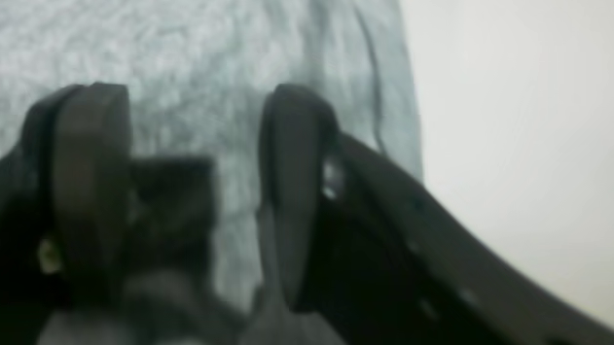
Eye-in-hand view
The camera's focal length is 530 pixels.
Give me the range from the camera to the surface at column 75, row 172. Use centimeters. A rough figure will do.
8 centimeters
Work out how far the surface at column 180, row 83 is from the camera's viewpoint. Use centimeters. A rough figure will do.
11 centimeters
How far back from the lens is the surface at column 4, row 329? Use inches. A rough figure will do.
3 inches
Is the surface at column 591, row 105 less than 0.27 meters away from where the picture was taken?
Yes
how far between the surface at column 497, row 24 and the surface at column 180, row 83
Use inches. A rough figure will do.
3 inches
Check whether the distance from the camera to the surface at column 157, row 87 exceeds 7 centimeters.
Yes
